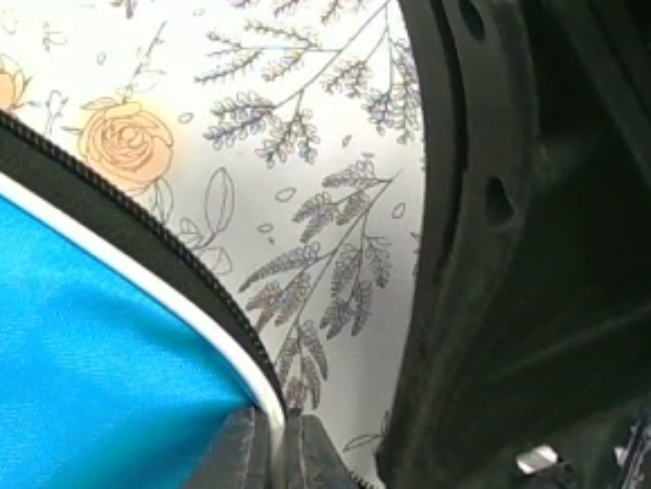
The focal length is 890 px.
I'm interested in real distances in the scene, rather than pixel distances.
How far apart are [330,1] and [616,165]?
165mm

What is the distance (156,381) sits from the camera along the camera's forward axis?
13.4 cm

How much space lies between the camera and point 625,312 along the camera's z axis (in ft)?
0.573

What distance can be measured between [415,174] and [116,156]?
0.094 metres

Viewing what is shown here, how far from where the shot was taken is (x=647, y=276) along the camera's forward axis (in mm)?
170

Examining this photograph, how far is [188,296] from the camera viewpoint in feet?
0.438

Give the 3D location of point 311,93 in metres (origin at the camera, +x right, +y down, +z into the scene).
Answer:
(-0.004, -0.047, 0.282)

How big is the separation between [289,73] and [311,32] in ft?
0.059

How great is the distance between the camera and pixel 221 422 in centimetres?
13.6

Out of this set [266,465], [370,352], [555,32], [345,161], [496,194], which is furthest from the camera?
[345,161]

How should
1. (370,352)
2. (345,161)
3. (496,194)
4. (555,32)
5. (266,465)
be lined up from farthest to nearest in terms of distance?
(345,161)
(370,352)
(496,194)
(555,32)
(266,465)

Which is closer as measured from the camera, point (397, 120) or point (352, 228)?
point (352, 228)

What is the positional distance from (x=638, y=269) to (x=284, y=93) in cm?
14.0

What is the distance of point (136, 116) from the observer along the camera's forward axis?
257mm

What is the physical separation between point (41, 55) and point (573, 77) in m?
0.165

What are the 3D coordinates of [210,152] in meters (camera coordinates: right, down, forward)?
(-0.034, -0.027, 0.262)

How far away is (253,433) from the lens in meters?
0.129

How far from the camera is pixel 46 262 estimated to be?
0.435ft

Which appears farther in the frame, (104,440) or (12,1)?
(12,1)

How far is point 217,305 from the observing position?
0.443 ft

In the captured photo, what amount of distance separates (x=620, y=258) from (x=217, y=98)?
0.143 m

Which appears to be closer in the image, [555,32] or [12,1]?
[555,32]

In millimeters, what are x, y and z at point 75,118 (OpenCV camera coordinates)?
(-71, -35, 250)
